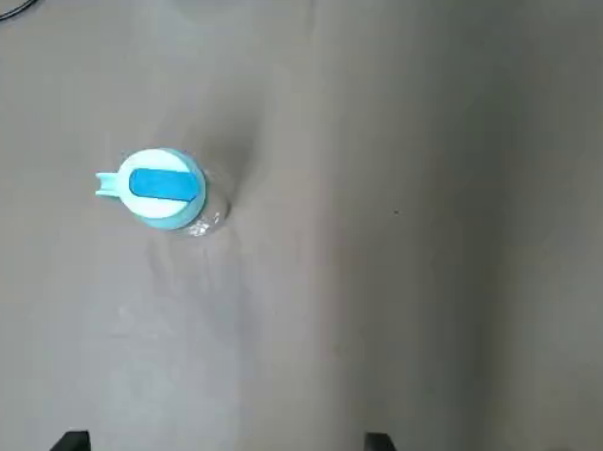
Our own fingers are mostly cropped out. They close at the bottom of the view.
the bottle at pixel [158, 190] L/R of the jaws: left
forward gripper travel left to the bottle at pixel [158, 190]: 0.21 m
